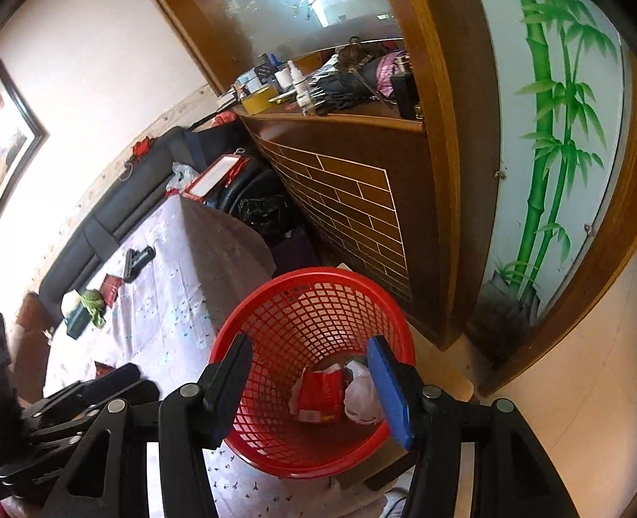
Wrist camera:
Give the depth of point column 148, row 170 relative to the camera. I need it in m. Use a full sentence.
Seen from the camera, point column 148, row 170 lies at a depth of 1.294 meters.
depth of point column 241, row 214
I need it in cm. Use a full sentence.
Point column 241, row 214 appears at a camera distance of 108.8 centimeters.
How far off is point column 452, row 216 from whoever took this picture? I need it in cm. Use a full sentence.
Relative to the camera, point column 452, row 216 sits at a depth of 37.4 centimeters.
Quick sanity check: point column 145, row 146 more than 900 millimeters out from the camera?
Yep.
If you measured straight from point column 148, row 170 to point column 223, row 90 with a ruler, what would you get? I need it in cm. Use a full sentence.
The segment joining point column 148, row 170 and point column 223, row 90 has a length of 68.1 centimeters.
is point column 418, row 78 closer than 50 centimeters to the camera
Yep.
